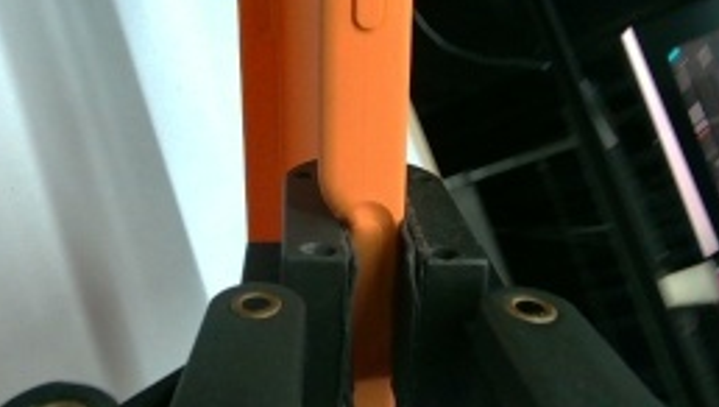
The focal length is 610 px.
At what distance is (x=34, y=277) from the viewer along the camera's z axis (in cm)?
14.7

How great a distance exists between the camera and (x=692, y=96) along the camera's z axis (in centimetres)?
125.6

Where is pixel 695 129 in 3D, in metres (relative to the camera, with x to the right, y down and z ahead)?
(0.664, -0.150, 1.269)

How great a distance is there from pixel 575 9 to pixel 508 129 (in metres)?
0.423

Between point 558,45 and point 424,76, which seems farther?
point 424,76

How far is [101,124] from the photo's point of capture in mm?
182

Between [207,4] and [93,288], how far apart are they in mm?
148

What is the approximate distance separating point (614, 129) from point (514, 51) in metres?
0.309

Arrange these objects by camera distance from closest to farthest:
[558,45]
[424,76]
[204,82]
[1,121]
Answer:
[1,121] < [204,82] < [558,45] < [424,76]

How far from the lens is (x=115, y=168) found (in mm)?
182

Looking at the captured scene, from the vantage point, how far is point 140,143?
195 millimetres

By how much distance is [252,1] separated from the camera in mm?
118

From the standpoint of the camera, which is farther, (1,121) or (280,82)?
(1,121)

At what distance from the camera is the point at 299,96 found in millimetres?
115

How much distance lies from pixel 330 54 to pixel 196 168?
15.4 cm

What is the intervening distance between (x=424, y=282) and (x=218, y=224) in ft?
0.516

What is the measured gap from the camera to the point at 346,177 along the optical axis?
0.081 metres

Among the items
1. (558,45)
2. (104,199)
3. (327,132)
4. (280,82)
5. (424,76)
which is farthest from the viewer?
(424,76)

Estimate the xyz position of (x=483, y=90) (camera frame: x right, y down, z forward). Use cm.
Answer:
(29.8, -27.8, 150.4)

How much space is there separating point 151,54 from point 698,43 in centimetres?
128.3

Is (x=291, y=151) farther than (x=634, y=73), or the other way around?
(x=634, y=73)

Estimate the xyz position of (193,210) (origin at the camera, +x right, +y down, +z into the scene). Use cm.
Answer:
(-5.9, 0.2, 21.1)

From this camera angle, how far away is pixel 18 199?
0.148 meters
